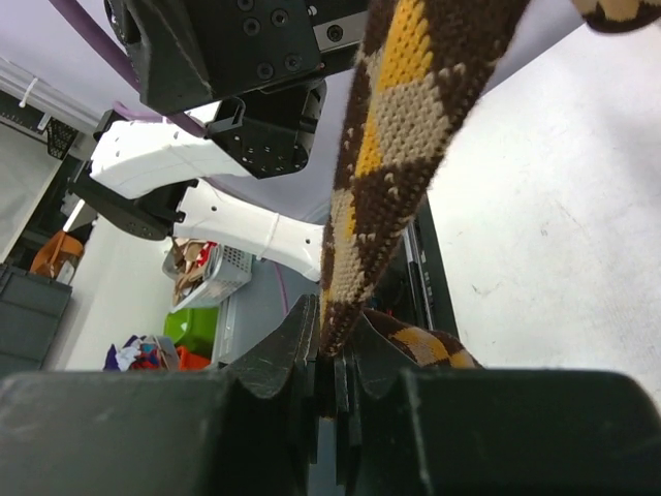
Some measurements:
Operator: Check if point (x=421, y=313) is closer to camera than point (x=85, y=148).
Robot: Yes.
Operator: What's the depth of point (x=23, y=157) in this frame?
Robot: As far as I can tell, point (x=23, y=157) is 277.9 cm from the camera.
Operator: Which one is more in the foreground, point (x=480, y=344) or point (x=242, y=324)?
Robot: Looking at point (x=480, y=344) and point (x=242, y=324), the camera sits closer to point (x=480, y=344).
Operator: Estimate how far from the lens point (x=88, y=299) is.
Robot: The image puts point (x=88, y=299) at a depth of 234.6 cm.
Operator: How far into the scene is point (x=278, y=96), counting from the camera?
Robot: From the viewpoint of this photo, point (x=278, y=96) is 26.2 cm away.
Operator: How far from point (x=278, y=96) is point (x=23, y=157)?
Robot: From point (x=23, y=157) to point (x=278, y=96) it is 330.5 cm.
